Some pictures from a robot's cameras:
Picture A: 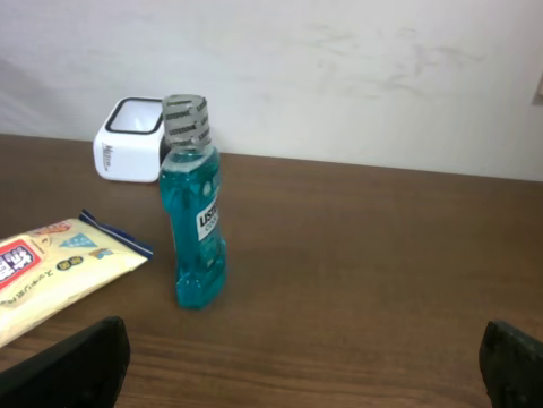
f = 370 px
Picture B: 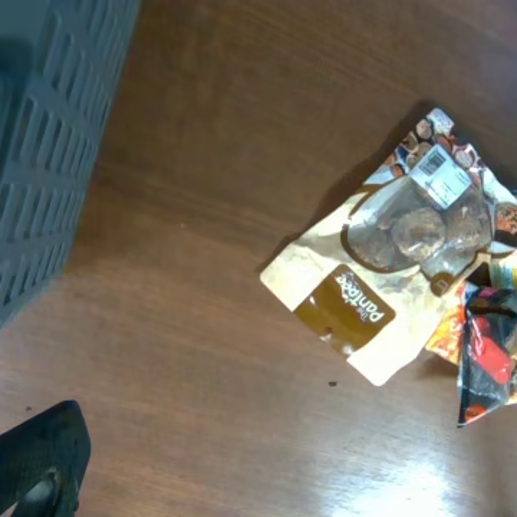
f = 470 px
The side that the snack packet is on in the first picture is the left.
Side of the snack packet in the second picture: right.
